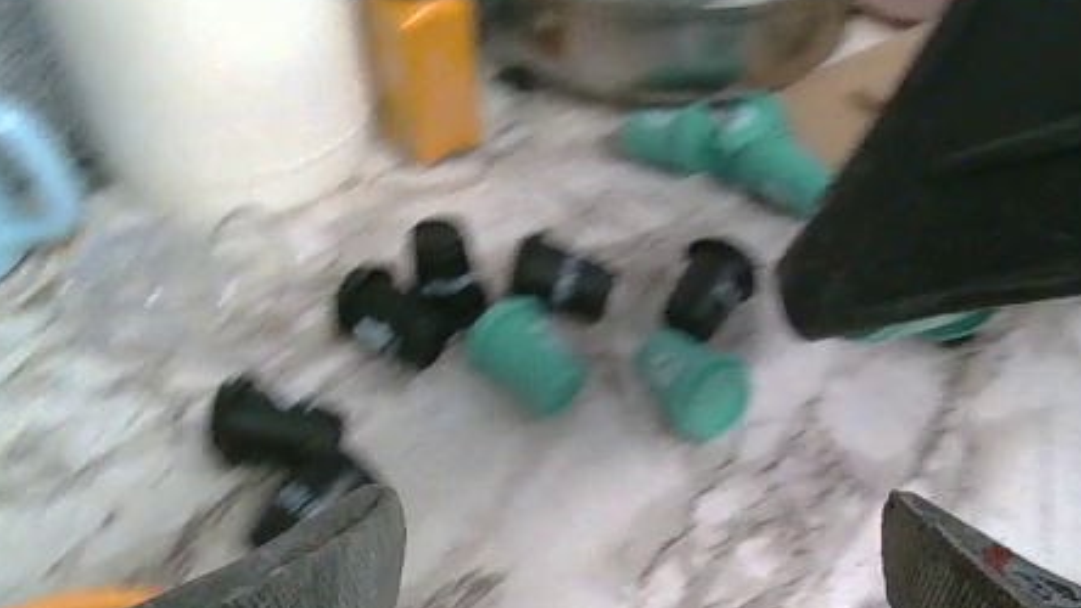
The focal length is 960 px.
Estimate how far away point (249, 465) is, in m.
0.358
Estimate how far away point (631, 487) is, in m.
0.361
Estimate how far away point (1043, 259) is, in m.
0.156
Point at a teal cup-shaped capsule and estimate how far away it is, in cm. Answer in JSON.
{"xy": [517, 348], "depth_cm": 37.2}
